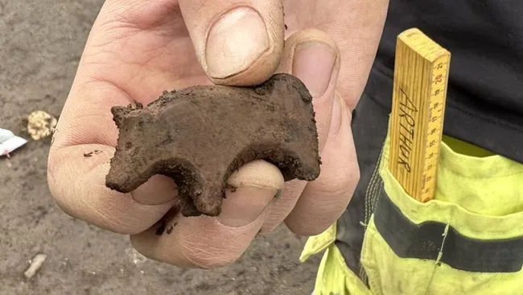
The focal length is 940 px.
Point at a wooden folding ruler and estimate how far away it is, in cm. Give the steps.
Location: (417, 112)
Edge pixels: (416, 199), (421, 31)
Span in pixels = sqrt((421 - 416)**2 + (199 - 31)**2) = 168 px
True span ~ 12.5 cm
Distance = focal length * true span / span in pixels = 940 * 12.5 / 168 = 69.9 cm
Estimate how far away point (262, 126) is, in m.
0.561
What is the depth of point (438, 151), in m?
0.717
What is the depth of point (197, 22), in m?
0.585
